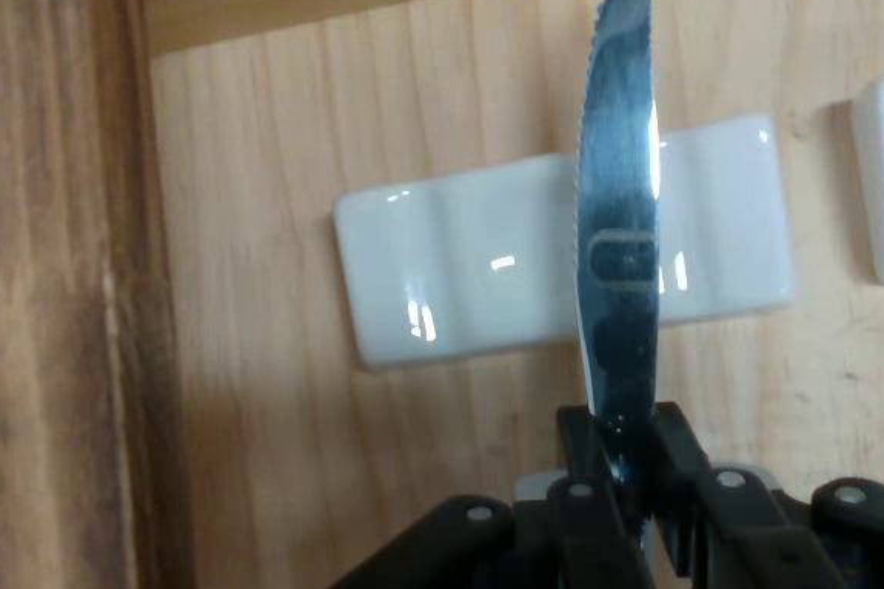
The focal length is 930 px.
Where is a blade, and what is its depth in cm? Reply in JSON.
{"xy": [619, 225], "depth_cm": 17.3}
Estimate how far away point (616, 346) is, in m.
0.180
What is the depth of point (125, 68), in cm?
14.5
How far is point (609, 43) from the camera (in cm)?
16.6
